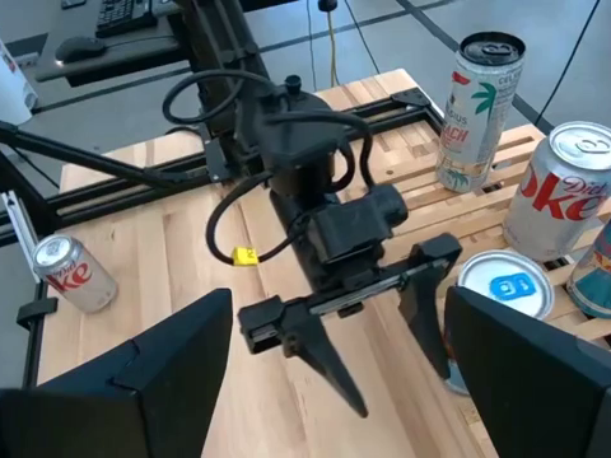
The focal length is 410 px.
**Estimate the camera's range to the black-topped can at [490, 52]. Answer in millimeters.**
352 mm.

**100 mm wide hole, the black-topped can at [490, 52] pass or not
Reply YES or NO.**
YES.

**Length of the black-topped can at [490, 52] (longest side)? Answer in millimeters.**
158 mm.

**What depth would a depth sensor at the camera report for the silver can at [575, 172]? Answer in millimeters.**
308 mm.

